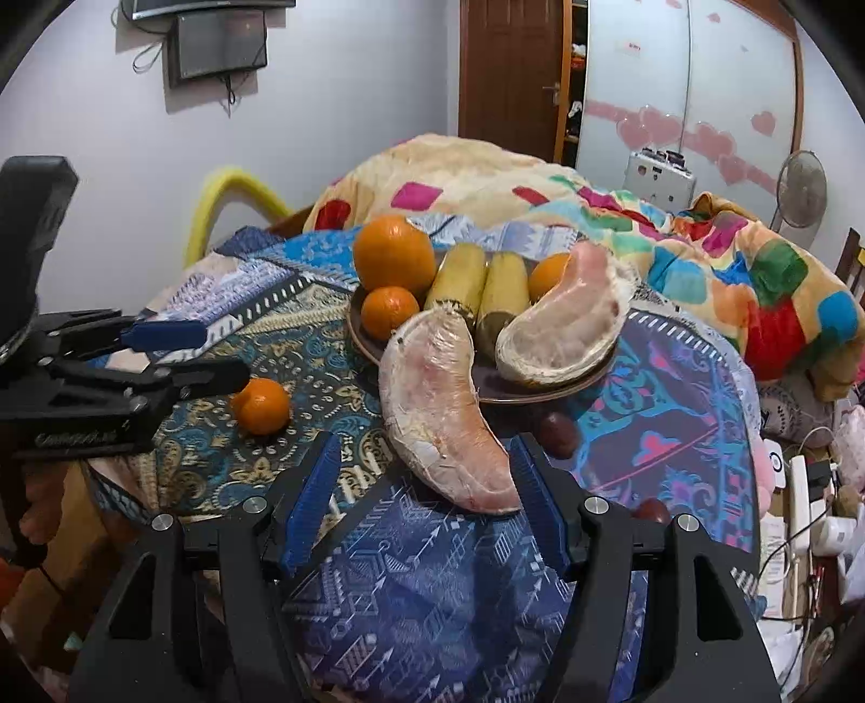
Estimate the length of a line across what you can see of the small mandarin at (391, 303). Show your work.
Physical span ≈ 3.6 cm
Edges: (364, 329), (407, 290)
Span in the image = √((407 - 364)² + (329 - 290)²) = 58 px
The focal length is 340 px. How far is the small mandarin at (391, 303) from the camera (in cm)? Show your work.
Depth = focal length × physical span / span in the image = 340 × 3.6 / 58 = 21.1 cm
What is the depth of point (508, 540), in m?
0.128
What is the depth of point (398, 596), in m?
0.107
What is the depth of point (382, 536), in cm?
12.9
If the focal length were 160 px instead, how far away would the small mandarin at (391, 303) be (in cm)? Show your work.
Depth = focal length × physical span / span in the image = 160 × 3.6 / 58 = 9.9 cm
